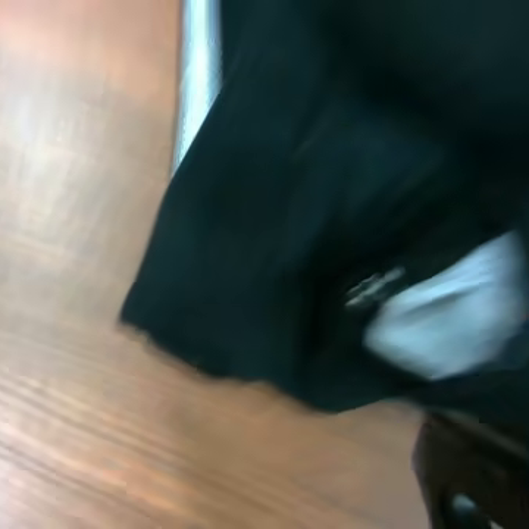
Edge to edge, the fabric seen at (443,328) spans 36 millimeters.
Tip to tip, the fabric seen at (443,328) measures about 56 millimeters.
